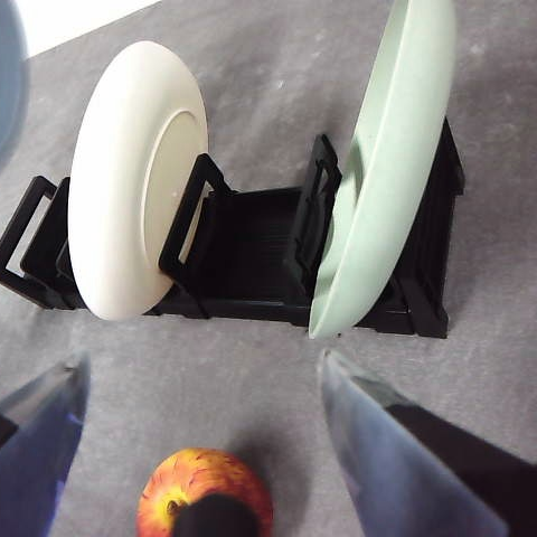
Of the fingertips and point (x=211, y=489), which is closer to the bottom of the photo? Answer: point (x=211, y=489)
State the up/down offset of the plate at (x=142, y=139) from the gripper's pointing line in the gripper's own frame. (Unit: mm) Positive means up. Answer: 35
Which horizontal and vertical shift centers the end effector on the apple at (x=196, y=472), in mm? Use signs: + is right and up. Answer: (-7, -133)
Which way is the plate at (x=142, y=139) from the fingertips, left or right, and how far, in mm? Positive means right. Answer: -39
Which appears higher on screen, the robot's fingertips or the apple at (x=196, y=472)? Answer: the robot's fingertips
